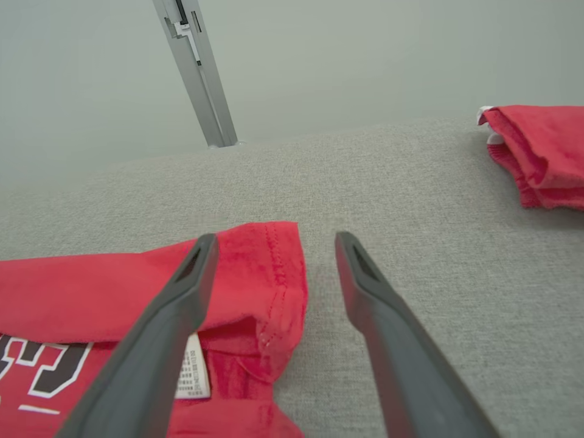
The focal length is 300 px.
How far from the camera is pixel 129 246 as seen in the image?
24.0cm

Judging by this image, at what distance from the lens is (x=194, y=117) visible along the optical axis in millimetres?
656

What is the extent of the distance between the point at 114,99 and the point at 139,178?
0.42 meters

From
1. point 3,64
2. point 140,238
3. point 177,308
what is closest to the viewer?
point 177,308

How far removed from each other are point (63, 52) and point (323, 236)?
71.0 centimetres

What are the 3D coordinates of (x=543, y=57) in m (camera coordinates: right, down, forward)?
(0.447, -0.287, 0.551)

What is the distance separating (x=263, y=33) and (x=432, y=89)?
33.9 centimetres

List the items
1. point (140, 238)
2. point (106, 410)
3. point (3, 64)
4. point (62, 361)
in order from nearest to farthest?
point (106, 410) < point (62, 361) < point (140, 238) < point (3, 64)

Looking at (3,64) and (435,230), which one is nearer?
(435,230)

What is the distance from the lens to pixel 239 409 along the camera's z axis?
0.13 meters

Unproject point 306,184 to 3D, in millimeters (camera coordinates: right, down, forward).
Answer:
(13, -32, 274)

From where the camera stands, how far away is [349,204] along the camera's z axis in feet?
0.80

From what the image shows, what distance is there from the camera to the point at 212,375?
5.75 inches

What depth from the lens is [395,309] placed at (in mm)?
78

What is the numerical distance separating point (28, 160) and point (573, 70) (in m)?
1.25

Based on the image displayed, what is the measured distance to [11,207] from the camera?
0.34m

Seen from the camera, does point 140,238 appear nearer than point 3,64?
Yes

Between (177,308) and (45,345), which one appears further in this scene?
(45,345)

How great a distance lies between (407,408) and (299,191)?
0.711ft

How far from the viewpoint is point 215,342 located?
14.7 cm

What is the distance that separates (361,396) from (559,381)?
0.284 ft

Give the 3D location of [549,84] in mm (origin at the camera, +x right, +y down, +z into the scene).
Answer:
(477, -251, 579)

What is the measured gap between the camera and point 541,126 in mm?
212
